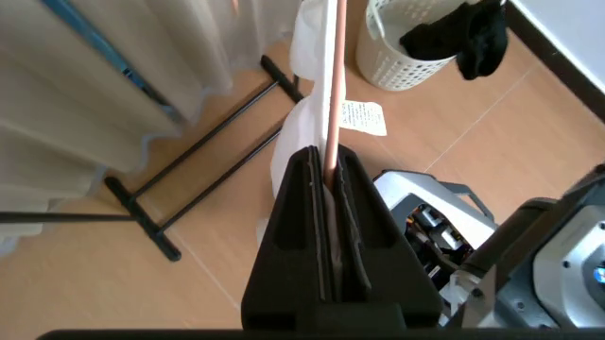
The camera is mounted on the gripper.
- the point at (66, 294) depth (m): 1.12
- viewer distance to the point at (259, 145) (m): 1.24
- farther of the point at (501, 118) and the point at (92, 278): point at (501, 118)
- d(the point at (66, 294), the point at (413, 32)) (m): 1.68
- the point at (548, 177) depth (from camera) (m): 1.31
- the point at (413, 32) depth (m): 1.27
